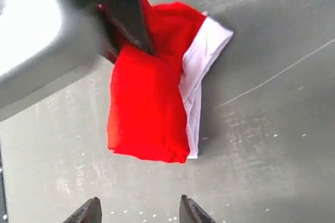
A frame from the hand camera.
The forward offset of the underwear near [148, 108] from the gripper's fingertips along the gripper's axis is 0.069 m.
